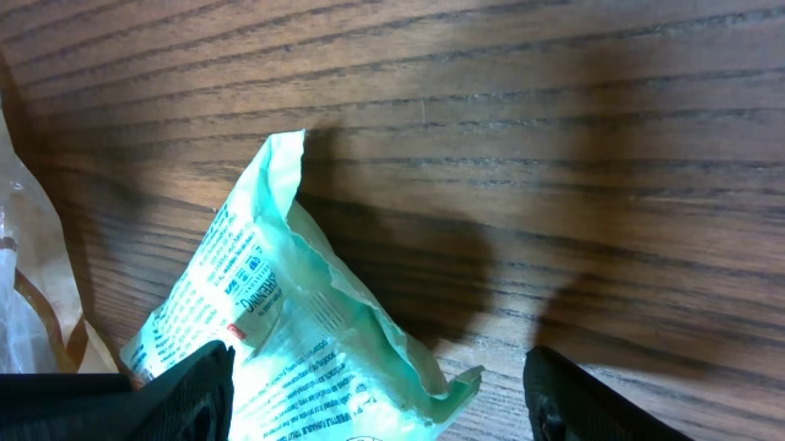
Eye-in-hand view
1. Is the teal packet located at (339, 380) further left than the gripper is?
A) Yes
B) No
A
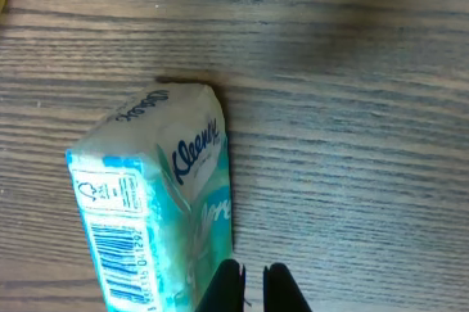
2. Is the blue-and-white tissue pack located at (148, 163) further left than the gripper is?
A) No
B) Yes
B
